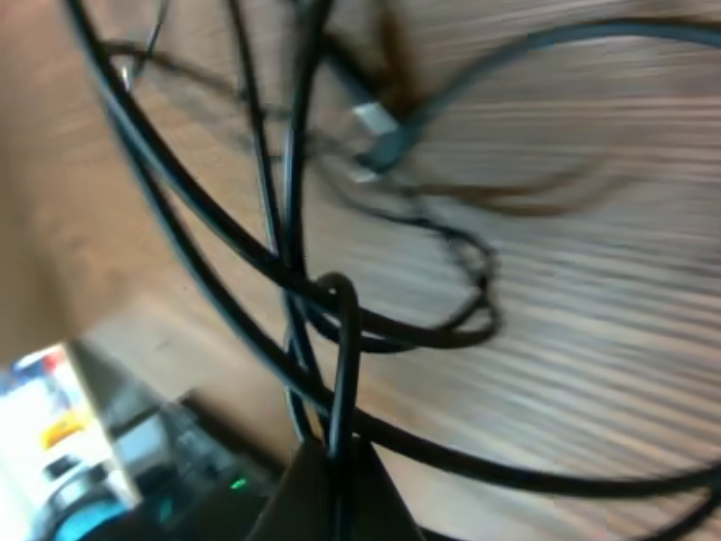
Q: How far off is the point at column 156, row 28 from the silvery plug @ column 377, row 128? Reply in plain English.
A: The 3D distance between the silvery plug @ column 377, row 128 and the point at column 156, row 28 comes to 16 cm.
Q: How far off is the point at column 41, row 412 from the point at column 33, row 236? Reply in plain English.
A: The 3D distance between the point at column 33, row 236 and the point at column 41, row 412 comes to 159 cm.
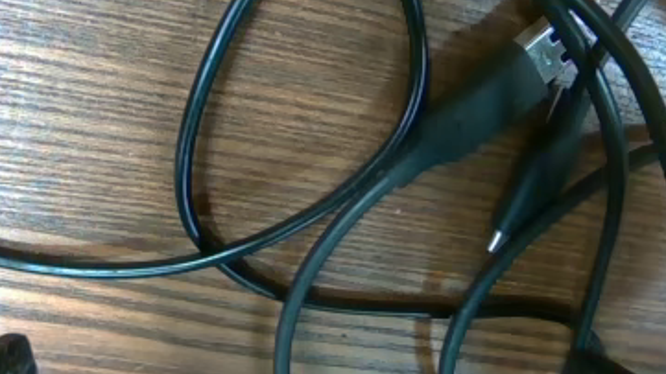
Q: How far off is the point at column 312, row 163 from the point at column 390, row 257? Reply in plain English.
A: The 3D distance between the point at column 390, row 257 and the point at column 312, row 163 comes to 3 cm.
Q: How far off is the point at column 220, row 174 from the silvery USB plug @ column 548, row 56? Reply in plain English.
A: The 3D distance between the silvery USB plug @ column 548, row 56 and the point at column 220, row 174 comes to 7 cm.
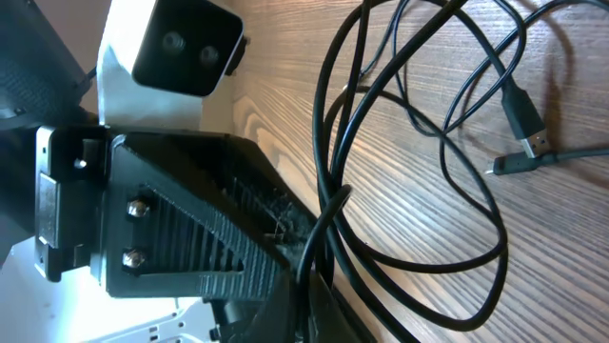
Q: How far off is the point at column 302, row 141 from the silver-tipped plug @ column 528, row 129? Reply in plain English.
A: The 3D distance between the silver-tipped plug @ column 528, row 129 and the point at column 302, row 141 comes to 32 cm.
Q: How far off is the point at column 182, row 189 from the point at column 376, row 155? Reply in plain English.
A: The 3D distance between the point at column 376, row 155 and the point at column 182, row 189 comes to 24 cm.
